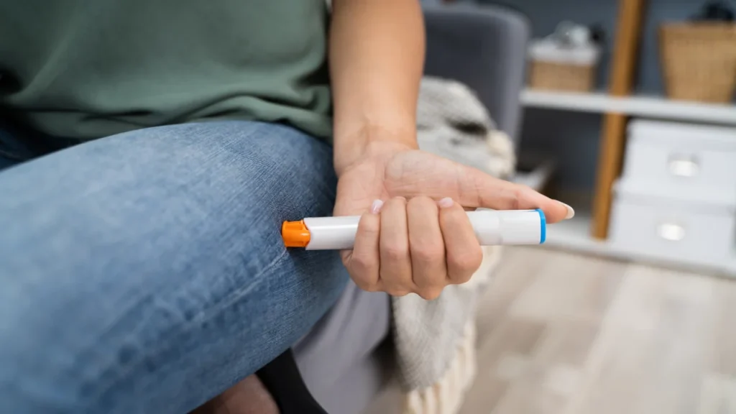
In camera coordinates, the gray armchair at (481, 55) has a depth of 101 cm.
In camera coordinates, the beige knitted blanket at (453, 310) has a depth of 74 cm.
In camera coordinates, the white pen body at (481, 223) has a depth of 50 cm.
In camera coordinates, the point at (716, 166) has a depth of 130 cm.
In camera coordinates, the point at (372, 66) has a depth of 61 cm.
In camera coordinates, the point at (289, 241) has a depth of 50 cm.
